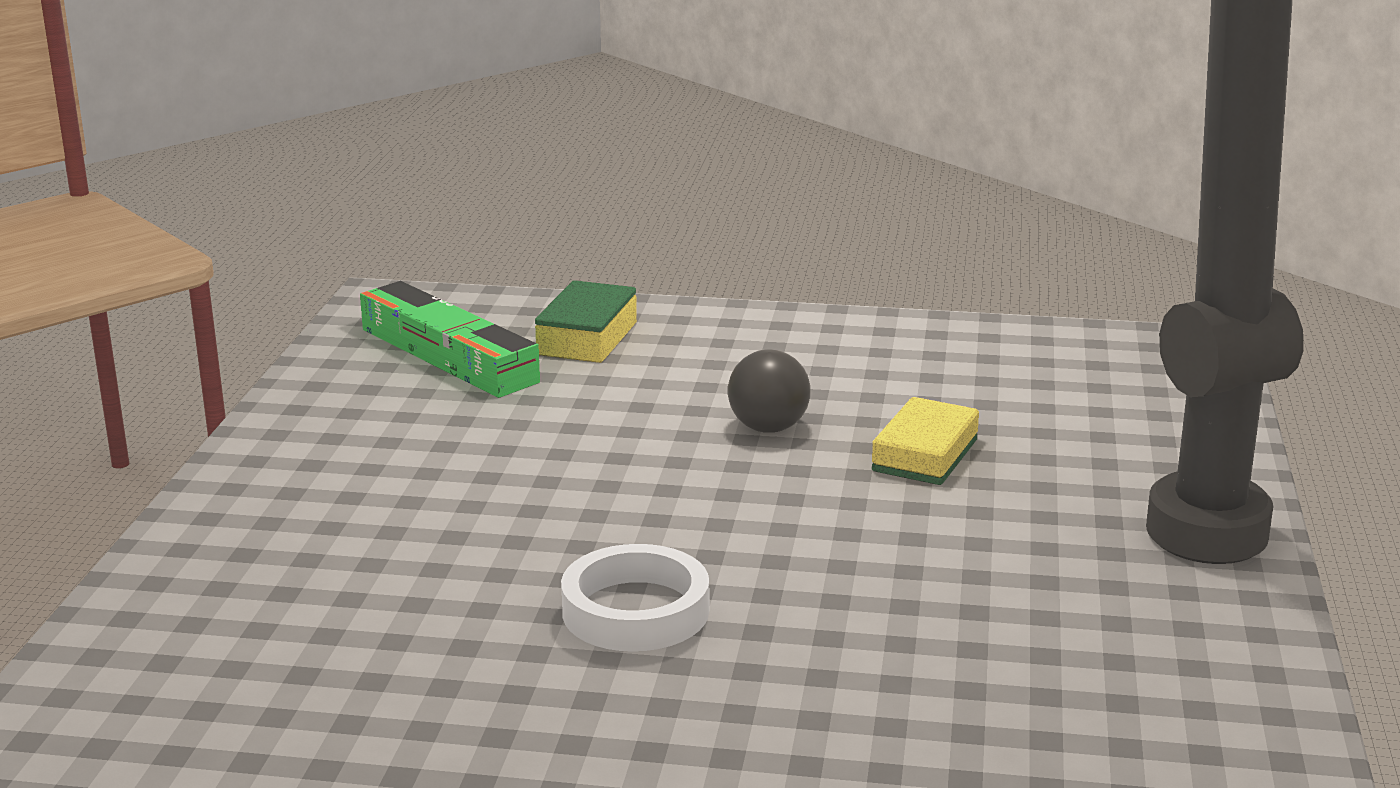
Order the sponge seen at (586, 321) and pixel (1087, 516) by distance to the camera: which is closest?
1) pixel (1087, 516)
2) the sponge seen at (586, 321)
1
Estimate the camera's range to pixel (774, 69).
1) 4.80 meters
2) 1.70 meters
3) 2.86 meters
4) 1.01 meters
1
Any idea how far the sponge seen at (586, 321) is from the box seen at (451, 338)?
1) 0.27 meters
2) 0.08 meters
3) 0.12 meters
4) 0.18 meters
3
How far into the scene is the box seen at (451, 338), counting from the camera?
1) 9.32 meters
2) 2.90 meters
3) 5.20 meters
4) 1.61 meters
4
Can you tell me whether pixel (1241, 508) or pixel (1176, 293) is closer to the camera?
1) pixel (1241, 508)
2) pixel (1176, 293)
1
